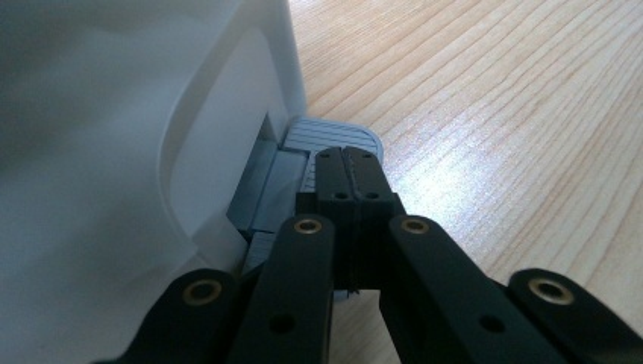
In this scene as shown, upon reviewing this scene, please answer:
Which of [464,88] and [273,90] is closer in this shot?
[273,90]

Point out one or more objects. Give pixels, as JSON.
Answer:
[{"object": "grey ribbed pedal", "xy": [334, 143]}]

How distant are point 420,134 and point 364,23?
87 mm

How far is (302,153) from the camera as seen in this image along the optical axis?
122 mm

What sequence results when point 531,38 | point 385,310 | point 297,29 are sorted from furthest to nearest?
point 297,29
point 531,38
point 385,310

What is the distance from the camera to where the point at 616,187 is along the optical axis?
11.4cm

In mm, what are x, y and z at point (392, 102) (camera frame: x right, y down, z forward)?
(32, -37, 152)

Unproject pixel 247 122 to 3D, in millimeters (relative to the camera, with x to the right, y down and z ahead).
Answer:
(-21, -17, 94)

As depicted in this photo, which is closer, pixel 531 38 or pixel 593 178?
pixel 593 178

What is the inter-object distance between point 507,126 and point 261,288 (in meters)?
0.12

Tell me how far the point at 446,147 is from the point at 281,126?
67 mm

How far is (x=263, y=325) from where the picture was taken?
5.0cm

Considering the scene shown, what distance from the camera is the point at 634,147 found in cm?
12.1

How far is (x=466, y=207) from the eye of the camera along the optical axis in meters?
0.12

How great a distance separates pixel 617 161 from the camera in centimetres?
12.0

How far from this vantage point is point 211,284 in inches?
2.41

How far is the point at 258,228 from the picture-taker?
10.2cm

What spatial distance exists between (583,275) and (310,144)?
0.10 m
